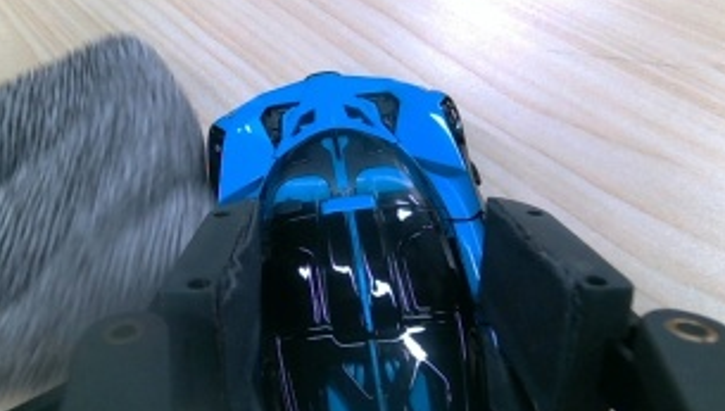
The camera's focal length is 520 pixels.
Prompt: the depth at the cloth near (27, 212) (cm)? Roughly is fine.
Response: 12 cm

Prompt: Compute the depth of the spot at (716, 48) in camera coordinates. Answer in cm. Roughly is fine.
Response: 18 cm

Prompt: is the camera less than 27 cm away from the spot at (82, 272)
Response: Yes

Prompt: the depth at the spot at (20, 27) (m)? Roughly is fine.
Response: 0.20 m

